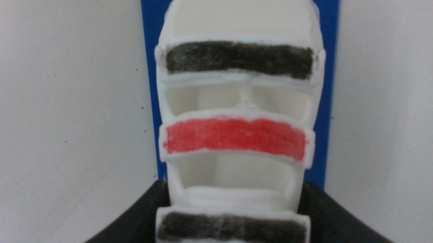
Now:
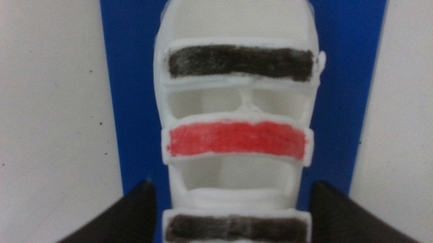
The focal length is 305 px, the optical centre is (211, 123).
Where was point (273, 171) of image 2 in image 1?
moved
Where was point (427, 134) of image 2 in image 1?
[381, 116]
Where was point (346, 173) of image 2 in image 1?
[323, 148]
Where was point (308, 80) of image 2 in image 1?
moved
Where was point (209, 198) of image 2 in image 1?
moved
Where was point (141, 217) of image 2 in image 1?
on the gripper
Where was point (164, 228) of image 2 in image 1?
moved
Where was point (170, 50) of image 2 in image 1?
moved
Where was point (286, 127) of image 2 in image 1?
moved
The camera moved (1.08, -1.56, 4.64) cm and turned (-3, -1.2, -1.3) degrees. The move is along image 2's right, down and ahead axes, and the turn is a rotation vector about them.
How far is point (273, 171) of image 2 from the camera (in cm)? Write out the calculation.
Match in image 1: it moved, so can't triangulate
Depth by eye ≈ 8.6 cm
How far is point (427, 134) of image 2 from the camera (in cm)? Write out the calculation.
Match in image 1: (381, 116)
Lens distortion: small
Corrected for the turn = (381, 116) rotated by (3, 1.2, 1.3) degrees = (390, 104)
Disparity in x = 390 − 427 = -37 px
Pixels from centre = 390 − 211 = 179 px
Depth = (focal length × move right − pixels from centre × move ahead) ÷ disparity = (305 × 1.08 − 179 × 4.64) ÷ (-37) = (329.4 − 830.56) ÷ (-37) = -501.16 ÷ (-37) = 13.5 cm
